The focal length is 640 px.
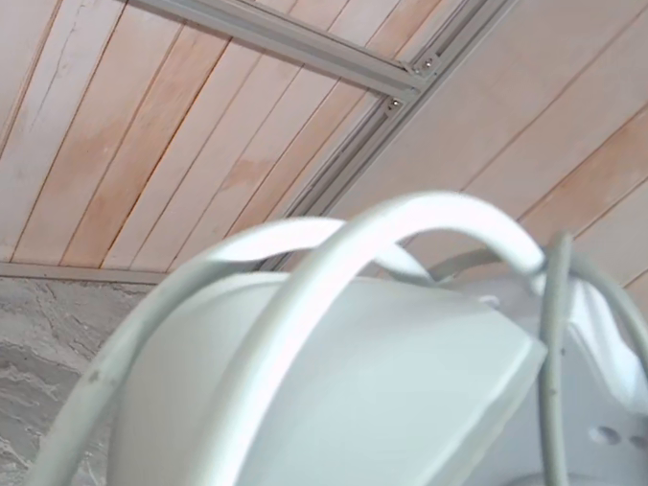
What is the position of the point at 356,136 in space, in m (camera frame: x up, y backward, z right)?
(0.138, -0.957, 0.033)

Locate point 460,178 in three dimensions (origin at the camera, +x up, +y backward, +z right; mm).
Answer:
(74, -897, 157)

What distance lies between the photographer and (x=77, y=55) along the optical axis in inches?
24.56

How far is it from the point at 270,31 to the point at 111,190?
0.884ft

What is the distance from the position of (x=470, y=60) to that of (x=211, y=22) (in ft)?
1.27

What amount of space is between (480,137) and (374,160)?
0.478ft

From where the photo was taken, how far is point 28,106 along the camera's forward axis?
2.065 feet

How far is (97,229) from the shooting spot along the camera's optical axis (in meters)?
0.81

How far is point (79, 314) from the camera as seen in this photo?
75.4cm

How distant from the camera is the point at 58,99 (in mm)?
645

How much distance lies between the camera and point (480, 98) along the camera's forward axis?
88.8 cm

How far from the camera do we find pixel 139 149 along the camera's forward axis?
0.76 m

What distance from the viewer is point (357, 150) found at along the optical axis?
0.96 m

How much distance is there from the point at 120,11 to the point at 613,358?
57.9cm

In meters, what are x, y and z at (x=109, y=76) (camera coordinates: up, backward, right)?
(0.169, -0.665, -0.231)

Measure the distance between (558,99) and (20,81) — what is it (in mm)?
600

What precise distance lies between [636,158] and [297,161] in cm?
38.5

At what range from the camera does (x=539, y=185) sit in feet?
2.77
